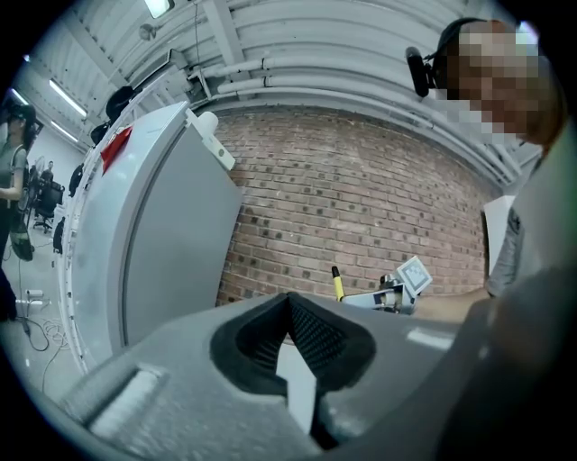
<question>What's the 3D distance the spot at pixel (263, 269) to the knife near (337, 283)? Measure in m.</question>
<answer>0.518 m.</answer>
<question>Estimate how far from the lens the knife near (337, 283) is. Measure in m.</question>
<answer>0.268 m.</answer>
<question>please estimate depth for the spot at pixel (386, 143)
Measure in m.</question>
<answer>0.838 m.</answer>
